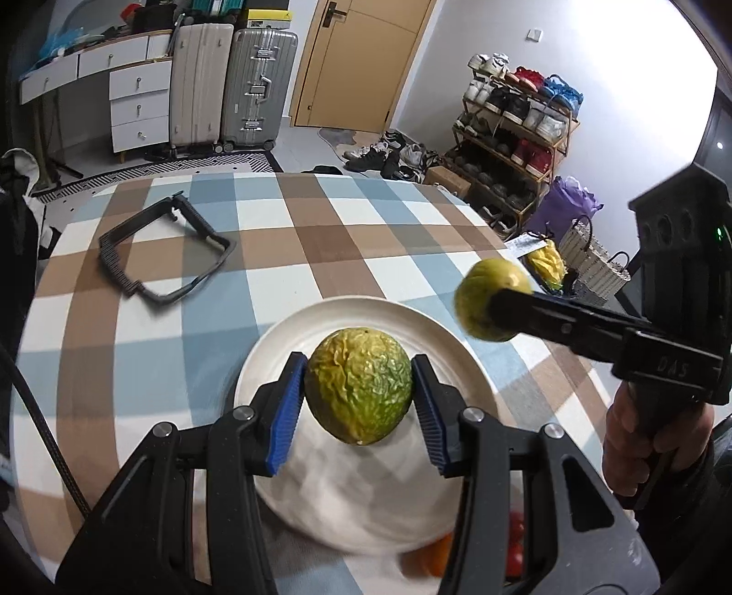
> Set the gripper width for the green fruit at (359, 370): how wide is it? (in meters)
Around 0.042 meters.
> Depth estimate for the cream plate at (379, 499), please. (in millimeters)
Around 177 millimeters.
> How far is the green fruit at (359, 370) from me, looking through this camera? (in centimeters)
Around 10.0 centimeters.
